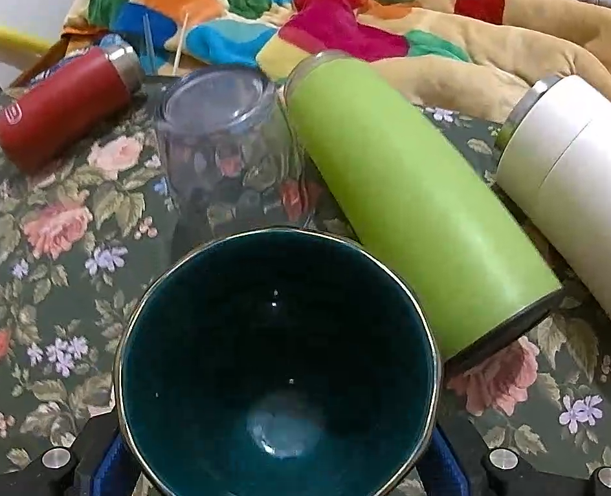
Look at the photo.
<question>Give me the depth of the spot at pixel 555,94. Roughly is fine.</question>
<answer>6 in.</answer>
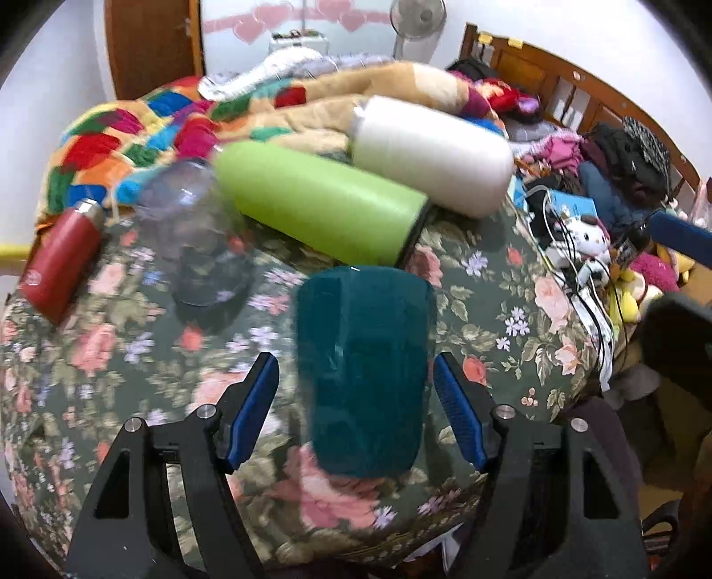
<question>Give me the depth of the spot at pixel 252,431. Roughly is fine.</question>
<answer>3 in.</answer>
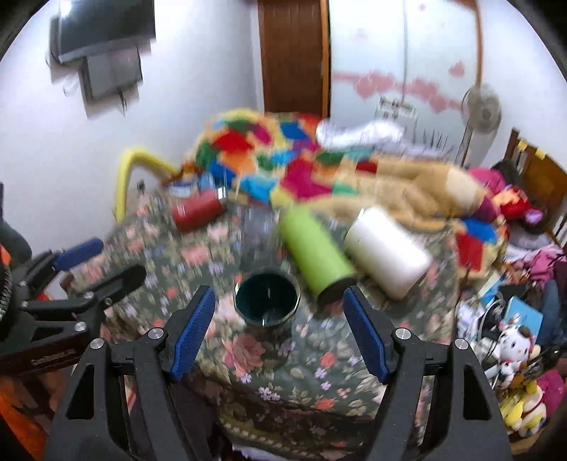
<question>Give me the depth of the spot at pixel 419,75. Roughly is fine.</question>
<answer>49 in.</answer>
